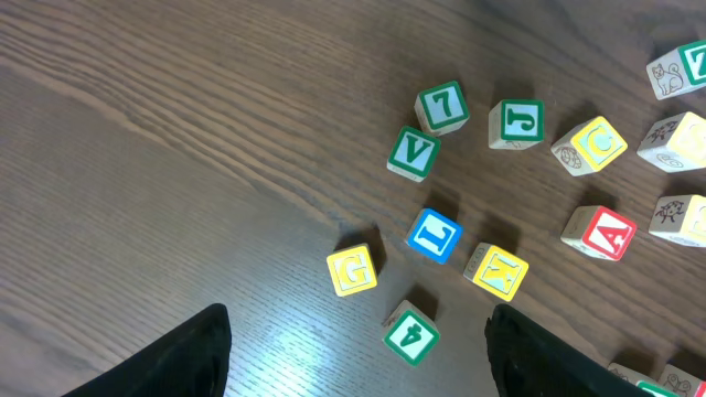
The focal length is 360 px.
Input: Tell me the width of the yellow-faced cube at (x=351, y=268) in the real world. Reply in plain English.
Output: The real-world width of the yellow-faced cube at (x=351, y=268) is close to 3.1 cm.
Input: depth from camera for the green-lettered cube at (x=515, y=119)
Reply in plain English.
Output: As far as I can tell, the green-lettered cube at (x=515, y=119) is 25.4 cm from the camera.
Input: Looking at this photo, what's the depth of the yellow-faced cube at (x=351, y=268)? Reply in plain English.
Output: Along the camera's viewing axis, the yellow-faced cube at (x=351, y=268) is 25.5 cm out.
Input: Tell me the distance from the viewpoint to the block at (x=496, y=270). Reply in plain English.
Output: Measured from the camera, the block at (x=496, y=270) is 24.9 cm away.
